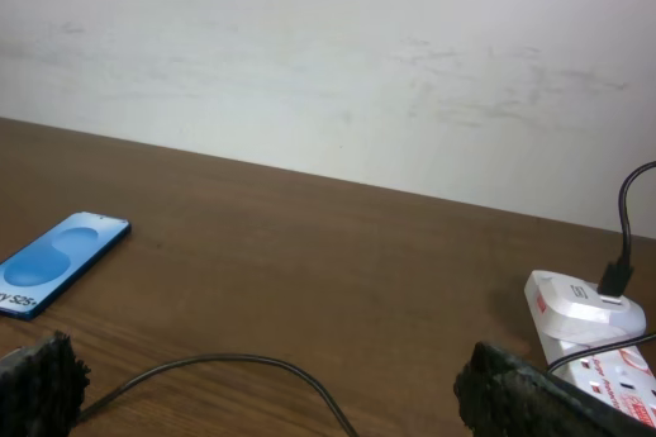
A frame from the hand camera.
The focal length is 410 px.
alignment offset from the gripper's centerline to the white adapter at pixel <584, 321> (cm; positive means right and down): 23, 14
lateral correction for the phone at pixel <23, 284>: left
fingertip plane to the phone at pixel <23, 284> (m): 0.22
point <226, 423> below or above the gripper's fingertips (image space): below
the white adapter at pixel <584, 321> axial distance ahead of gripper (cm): 18
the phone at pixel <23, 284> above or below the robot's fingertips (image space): above
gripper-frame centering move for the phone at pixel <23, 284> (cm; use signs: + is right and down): -22, 14
